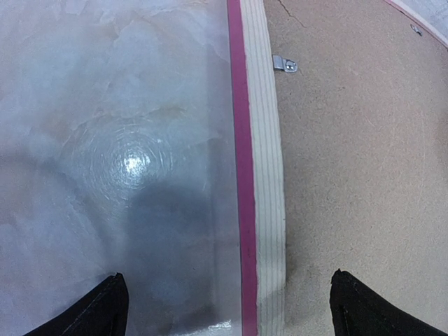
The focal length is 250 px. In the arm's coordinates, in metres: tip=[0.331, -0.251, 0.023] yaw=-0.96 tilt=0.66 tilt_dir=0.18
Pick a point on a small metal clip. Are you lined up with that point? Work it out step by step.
Small metal clip: at (285, 63)
Spot straight below the gripper: (217, 280)
Gap right in the picture ≈ 0.035 m
Gap up in the picture ≈ 0.108 m
Picture right, in the arm's axes = (cos(yaw), sin(yaw)) = (cos(-0.96), sin(-0.96)) = (0.574, -0.819)
Picture up, in the arm's axes = (-sin(yaw), cos(yaw)) = (0.819, 0.574)
Move = gap right × picture right + gap up × picture up = 0.035 × (0.574, -0.819) + 0.108 × (0.819, 0.574) = (0.109, 0.033) m
New position = tip + move = (0.331, -0.251) + (0.109, 0.033) = (0.440, -0.218) m
Distance to move = √(0.109² + 0.033²) = 0.114 m
Lined up (within 0.02 m)? 0.114 ≥ 0.02, so no
